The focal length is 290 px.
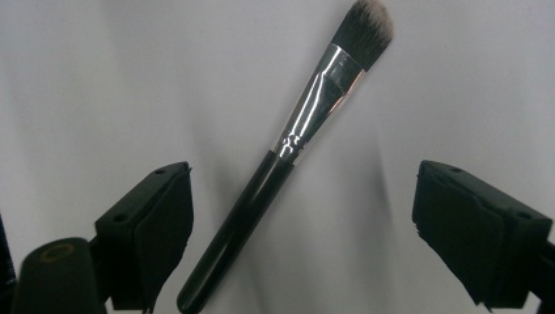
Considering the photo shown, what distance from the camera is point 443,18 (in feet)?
0.36

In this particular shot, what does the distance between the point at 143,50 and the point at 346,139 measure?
3.60 inches

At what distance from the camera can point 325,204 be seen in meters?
0.12

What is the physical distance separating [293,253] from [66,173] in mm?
103

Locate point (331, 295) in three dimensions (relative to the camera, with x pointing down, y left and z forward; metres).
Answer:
(0.058, -0.023, 0.119)

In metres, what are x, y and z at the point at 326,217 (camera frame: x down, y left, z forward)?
(0.025, -0.021, 0.118)

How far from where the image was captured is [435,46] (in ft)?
0.37

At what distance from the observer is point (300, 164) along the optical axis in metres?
0.12

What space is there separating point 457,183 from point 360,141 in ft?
0.15

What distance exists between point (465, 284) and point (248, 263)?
3.07 inches

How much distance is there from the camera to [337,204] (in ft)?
0.39

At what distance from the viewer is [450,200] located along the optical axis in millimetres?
75

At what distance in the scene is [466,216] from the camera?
7.0 centimetres

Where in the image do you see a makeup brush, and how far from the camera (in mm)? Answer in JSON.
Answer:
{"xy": [288, 151], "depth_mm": 108}

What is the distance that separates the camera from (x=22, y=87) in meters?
0.12
